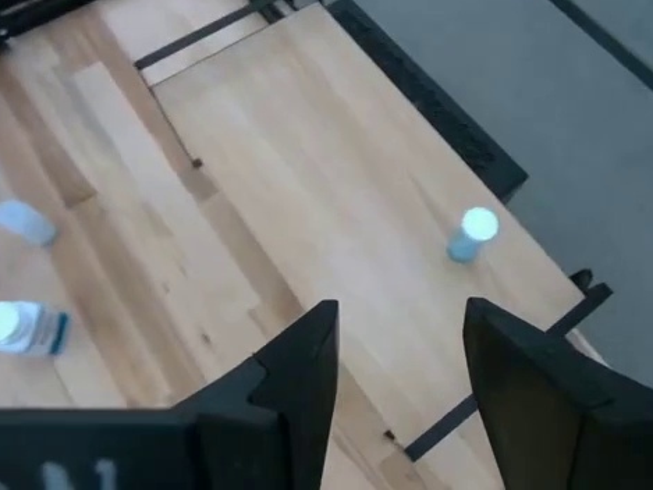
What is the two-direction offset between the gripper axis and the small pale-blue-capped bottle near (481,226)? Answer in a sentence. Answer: Move the gripper 0.077 meters to the right and 0.047 meters down.
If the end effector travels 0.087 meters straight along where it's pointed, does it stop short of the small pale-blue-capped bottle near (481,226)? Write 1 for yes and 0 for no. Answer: 1
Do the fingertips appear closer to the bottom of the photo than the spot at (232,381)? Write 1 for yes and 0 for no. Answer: 0.
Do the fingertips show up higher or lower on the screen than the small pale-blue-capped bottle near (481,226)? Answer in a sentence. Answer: The fingertips are lower in the shot.
